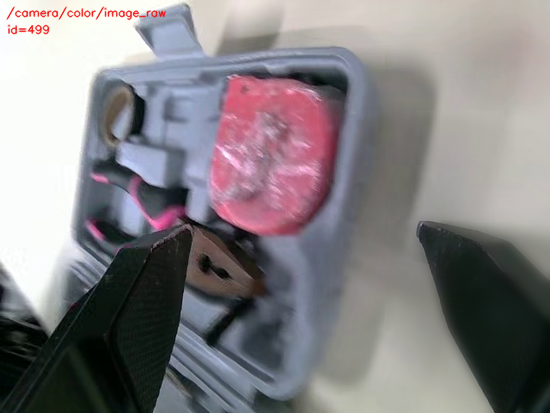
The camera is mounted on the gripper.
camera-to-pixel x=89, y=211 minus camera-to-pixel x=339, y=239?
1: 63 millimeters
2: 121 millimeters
2

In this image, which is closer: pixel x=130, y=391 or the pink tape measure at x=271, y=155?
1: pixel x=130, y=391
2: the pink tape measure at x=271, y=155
1

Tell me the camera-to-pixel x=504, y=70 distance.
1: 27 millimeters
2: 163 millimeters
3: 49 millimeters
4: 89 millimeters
4

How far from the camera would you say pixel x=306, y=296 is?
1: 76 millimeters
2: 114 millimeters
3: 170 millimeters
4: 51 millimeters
2

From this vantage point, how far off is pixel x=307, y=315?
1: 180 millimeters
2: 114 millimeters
2

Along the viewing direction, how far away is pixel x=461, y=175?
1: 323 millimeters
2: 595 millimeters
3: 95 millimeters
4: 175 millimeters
3

